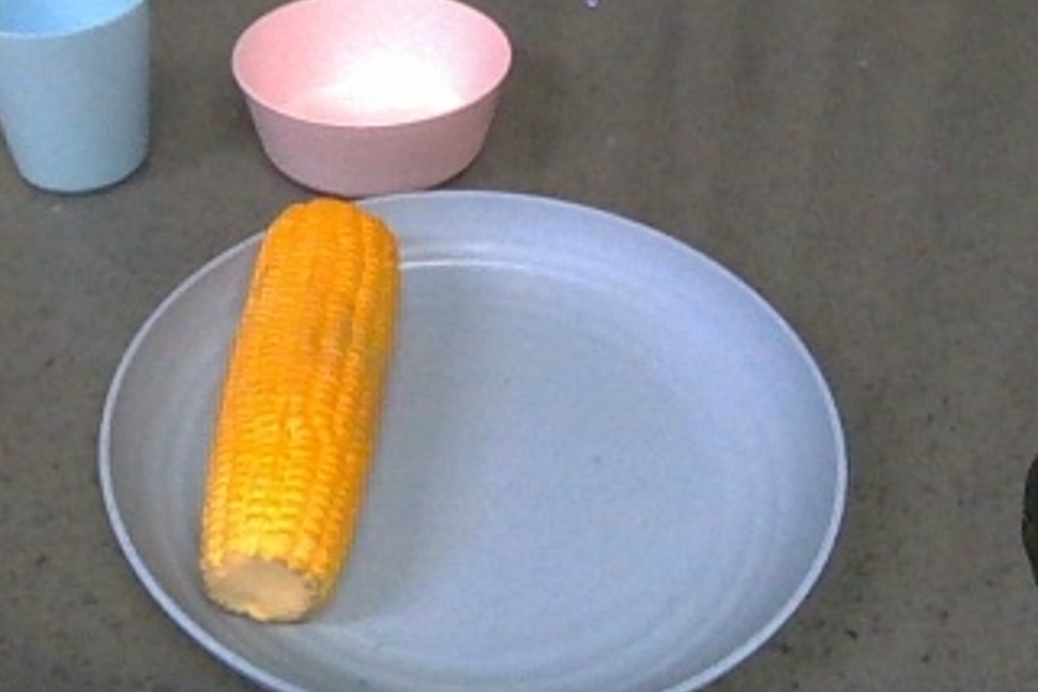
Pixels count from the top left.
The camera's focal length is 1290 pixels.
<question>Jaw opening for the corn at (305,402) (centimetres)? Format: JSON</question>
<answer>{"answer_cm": 4.8}</answer>
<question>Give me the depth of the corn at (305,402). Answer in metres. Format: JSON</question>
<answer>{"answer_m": 0.376}</answer>
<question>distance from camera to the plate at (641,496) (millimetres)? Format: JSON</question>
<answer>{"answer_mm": 397}</answer>
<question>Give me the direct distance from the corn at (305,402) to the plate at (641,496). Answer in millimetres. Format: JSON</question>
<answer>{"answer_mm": 109}</answer>
